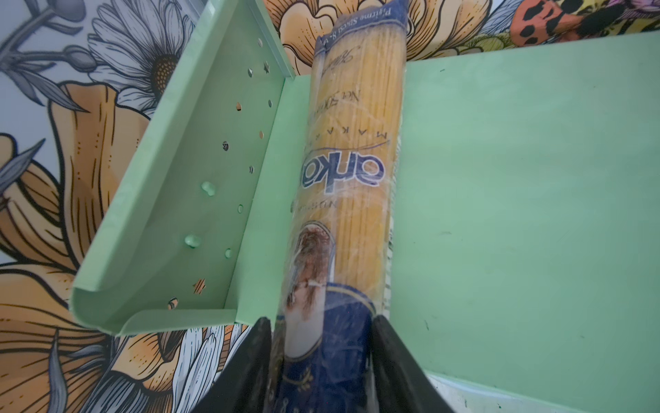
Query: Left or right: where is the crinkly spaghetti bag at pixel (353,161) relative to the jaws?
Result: Right.
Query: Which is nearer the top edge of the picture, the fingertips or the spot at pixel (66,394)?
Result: The fingertips.
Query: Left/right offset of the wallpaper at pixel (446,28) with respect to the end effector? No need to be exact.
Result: 14 centimeters right.
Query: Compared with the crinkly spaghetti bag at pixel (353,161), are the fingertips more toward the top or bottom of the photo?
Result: Bottom.
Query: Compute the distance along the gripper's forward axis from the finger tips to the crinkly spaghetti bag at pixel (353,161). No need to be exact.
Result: 5 centimeters.
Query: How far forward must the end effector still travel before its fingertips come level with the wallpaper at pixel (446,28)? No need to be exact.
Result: 23 centimeters.
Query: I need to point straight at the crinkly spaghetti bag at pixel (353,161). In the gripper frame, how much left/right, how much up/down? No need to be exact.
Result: 2 centimeters right; 5 centimeters up.
